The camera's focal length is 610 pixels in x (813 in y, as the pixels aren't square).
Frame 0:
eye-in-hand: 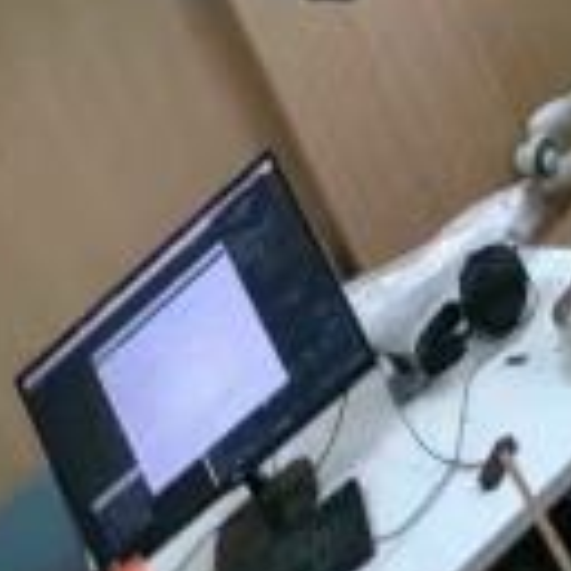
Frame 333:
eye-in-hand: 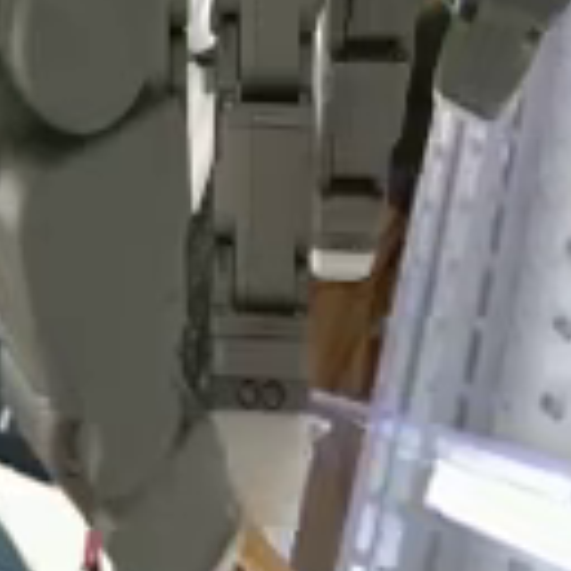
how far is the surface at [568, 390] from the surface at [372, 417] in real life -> 0.08 m
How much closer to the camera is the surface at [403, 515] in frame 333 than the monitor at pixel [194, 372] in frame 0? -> 0.73 m
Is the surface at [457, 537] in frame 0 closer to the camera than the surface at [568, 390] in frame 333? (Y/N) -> N
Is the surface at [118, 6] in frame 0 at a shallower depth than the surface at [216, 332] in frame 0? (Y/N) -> N
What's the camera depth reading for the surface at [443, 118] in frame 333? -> 0.36 m
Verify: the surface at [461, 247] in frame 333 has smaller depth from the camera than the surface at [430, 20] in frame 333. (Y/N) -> Y
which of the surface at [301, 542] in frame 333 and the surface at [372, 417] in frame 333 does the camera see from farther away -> the surface at [301, 542] in frame 333
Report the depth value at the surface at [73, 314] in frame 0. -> 2.61 m
